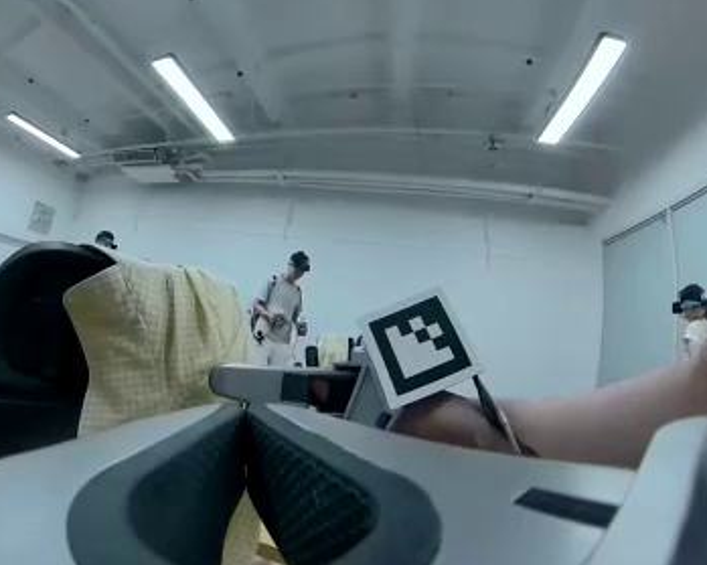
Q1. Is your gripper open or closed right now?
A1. My gripper is closed, with its two finger tips together.

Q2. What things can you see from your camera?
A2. Yellow checked cloth, black-and-white square marker, people in caps, an arm, ceiling lights

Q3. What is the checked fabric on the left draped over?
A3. It is draped over a black chair back.

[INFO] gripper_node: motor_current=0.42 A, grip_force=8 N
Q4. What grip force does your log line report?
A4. 8 N

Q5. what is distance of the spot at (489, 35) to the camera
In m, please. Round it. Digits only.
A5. 2.6

